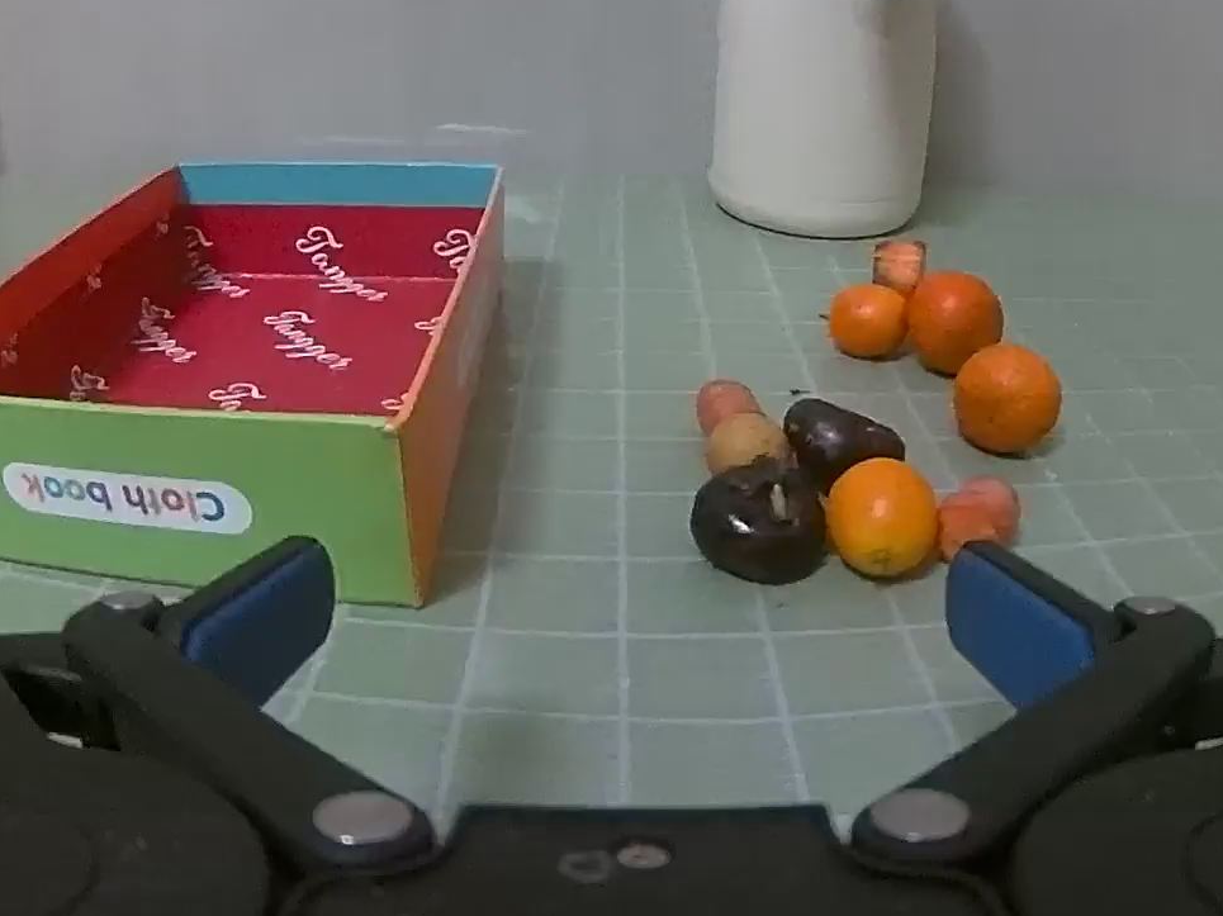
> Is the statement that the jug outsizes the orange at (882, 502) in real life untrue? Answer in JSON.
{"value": "no"}
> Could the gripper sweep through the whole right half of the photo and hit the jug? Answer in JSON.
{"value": "yes"}
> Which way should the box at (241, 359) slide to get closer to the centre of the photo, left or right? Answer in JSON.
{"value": "right"}
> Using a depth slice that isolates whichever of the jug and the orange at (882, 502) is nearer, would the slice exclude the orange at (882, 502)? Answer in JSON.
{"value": "no"}
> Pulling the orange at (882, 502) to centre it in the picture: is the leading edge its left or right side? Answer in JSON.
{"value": "left"}
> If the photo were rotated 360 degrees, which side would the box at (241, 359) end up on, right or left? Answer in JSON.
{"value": "left"}
